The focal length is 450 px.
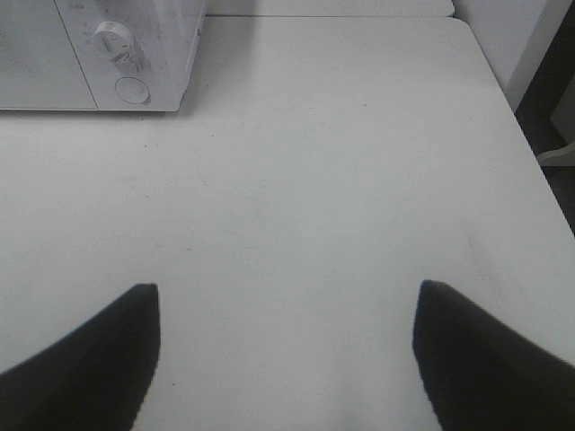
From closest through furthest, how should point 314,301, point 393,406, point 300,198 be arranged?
point 393,406 → point 314,301 → point 300,198

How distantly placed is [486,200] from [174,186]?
0.32m

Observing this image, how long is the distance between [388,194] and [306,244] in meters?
0.11

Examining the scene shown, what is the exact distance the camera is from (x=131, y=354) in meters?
0.10

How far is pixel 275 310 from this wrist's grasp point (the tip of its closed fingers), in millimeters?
268

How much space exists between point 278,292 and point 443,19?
0.53 m

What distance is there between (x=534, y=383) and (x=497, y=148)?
19.18 inches

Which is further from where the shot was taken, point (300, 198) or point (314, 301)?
point (300, 198)

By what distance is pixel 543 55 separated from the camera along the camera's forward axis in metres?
0.55

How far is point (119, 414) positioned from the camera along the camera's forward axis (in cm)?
9.4

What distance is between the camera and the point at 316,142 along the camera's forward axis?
1.686 ft

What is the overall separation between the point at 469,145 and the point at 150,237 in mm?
360

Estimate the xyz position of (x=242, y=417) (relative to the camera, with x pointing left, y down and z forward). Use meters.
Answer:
(0.033, 0.159, 0.328)

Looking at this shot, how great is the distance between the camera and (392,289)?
39.4 cm

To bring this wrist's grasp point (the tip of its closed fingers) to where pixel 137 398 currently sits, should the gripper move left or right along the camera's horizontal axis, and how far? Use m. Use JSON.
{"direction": "left", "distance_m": 0.035}

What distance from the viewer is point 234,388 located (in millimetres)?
341

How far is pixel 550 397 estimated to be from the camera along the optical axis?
68 mm

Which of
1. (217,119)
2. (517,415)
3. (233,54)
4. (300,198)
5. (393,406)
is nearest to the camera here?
(517,415)

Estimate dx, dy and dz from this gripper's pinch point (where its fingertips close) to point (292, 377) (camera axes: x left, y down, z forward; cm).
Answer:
(-0.4, 10.6, 22.5)

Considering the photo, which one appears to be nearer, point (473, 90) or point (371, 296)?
point (371, 296)

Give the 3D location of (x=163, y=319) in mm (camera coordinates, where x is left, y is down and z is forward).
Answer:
(104, 101, 376)

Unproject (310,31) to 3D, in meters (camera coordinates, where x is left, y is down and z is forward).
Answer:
(-0.034, -0.246, 0.665)

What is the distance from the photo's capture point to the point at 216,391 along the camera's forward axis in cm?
34.0

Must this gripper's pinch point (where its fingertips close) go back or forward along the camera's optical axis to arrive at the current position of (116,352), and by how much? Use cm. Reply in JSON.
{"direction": "back", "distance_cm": 2.9}

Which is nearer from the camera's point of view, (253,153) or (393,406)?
(393,406)

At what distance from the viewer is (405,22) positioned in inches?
26.84

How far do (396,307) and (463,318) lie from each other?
0.984 ft
